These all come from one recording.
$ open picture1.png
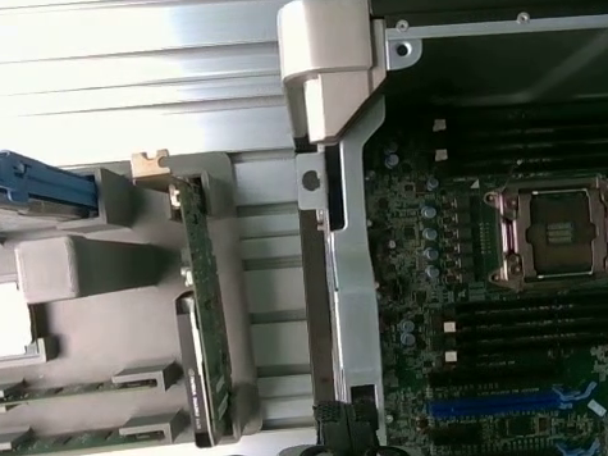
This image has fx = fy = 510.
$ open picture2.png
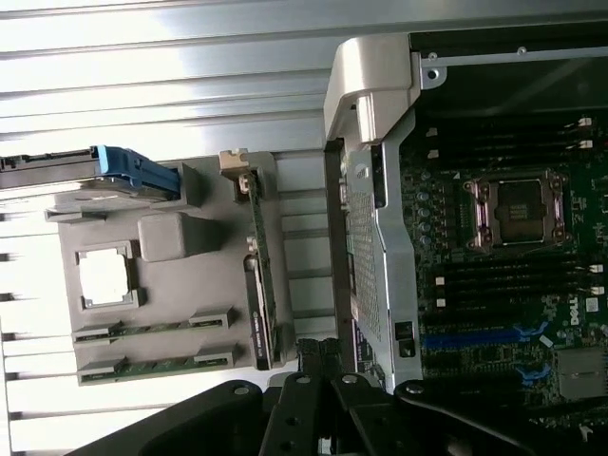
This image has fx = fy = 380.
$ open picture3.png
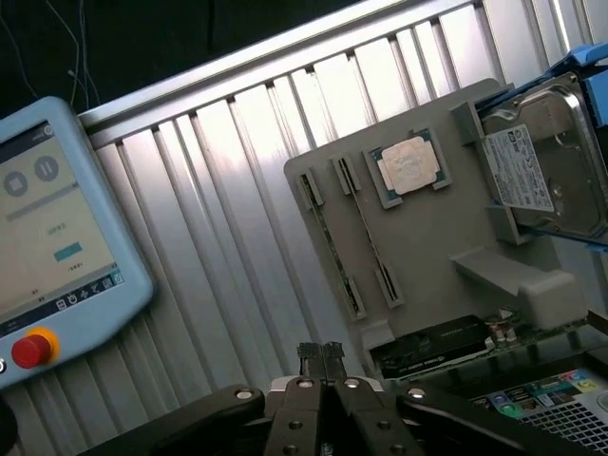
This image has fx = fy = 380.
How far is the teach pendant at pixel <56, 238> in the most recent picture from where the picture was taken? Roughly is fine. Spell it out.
Thirty-five centimetres.

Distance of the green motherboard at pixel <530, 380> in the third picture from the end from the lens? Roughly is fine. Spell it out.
Thirty-four centimetres.

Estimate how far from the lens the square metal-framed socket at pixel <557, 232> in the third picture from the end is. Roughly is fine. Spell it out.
Thirty-four centimetres.

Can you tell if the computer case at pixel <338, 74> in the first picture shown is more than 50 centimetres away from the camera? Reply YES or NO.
NO.

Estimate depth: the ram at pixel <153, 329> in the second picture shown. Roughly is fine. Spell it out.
Thirty-five centimetres.

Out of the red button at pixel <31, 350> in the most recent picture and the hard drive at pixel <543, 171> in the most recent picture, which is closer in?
The hard drive.

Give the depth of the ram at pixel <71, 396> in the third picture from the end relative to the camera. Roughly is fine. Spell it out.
Thirty-five centimetres.

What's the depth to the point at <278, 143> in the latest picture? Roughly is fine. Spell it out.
Thirty-six centimetres.

